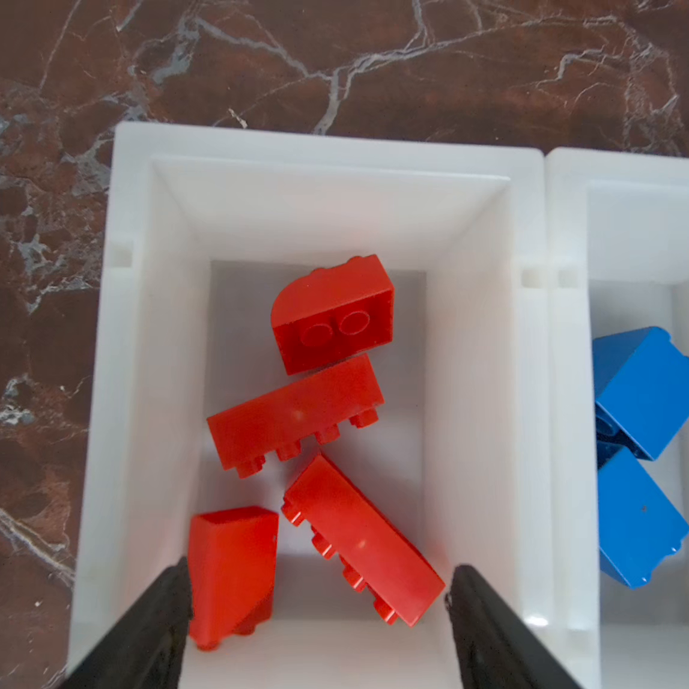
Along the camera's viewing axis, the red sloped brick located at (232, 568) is 0.15 m out.
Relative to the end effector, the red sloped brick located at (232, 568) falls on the left.
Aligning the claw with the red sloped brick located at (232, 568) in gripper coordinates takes 0.03 m left and 0.04 m down.
